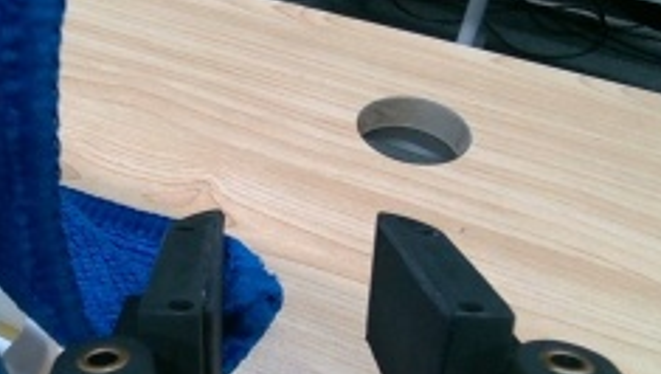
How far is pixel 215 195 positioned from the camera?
23.6 centimetres

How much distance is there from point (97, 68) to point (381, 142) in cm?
14.2

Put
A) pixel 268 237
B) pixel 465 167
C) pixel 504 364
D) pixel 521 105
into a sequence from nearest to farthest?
1. pixel 504 364
2. pixel 268 237
3. pixel 465 167
4. pixel 521 105

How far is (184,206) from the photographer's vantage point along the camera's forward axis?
22.9 centimetres

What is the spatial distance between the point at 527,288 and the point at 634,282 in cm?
3.9

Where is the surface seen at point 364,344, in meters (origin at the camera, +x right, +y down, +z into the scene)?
(0.010, 0.050, 0.193)

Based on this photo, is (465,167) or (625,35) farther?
(625,35)

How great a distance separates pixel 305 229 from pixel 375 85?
10.6 cm

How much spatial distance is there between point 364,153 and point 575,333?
0.108 m

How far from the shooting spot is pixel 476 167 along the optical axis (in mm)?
266

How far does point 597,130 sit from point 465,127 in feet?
0.196

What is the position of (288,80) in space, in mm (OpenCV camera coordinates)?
(-21, -51, 302)

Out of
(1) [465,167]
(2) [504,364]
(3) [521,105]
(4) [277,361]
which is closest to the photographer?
(2) [504,364]

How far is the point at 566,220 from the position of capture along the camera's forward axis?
24.8cm

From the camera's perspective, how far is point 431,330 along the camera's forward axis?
0.080m

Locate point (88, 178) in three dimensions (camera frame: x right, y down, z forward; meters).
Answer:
(-0.096, -0.004, 0.235)

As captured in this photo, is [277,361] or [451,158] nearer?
[277,361]

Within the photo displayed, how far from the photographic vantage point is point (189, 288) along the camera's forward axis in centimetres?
7.8

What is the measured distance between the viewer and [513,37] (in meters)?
1.714

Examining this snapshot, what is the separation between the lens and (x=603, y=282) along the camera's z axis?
22.6 cm

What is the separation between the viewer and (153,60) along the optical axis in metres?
0.304

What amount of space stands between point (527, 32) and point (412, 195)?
5.331 ft

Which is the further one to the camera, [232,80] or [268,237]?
[232,80]
